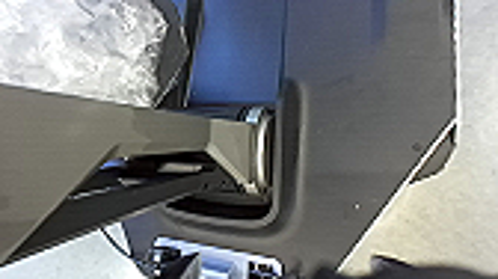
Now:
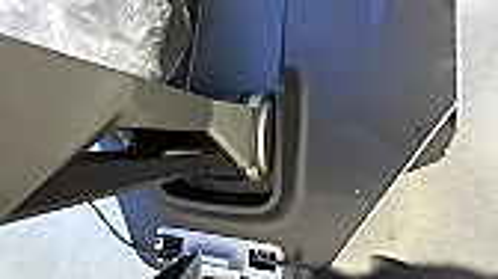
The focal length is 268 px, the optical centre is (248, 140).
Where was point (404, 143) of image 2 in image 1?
[404, 158]
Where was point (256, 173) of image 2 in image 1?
[255, 188]
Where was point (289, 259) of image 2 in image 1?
[286, 273]
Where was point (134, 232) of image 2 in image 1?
[134, 246]
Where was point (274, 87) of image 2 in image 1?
[274, 99]
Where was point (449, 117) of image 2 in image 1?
[448, 131]
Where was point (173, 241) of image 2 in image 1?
[171, 253]
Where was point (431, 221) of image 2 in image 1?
[430, 230]
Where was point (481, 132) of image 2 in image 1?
[481, 142]
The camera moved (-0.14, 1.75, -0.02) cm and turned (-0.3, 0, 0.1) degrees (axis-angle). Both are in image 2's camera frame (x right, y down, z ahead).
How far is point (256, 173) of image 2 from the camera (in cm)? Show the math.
Match in image 1: (255, 188)
Lens distortion: small
With the camera's turn undone = (255, 188) rotated by (0.3, 0, -0.1) degrees = (255, 187)
Parallax in y = 187 − 173 = 14 px
Pixels from centre = 187 − 140 = 47 px
Depth = (focal length × move down − pixels from centre × move ahead) / parallax = (268 × 1.75 − 47 × (-0.02)) / 14 = (469 − (-0.94)) / 14 = 469.94 / 14 = 33.6 cm
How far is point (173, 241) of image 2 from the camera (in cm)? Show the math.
Match in image 1: (171, 253)
Lens distortion: small
With the camera's turn undone = (171, 253) rotated by (0.3, 0, -0.1) degrees = (171, 251)
Parallax in y = 251 − 241 = 10 px
Pixels from centre = 251 − 140 = 111 px
Depth = (focal length × move down − pixels from centre × move ahead) / parallax = (268 × 1.75 − 111 × (-0.02)) / 10 = (469 − (-2.22)) / 10 = 471.22 / 10 = 47.1 cm
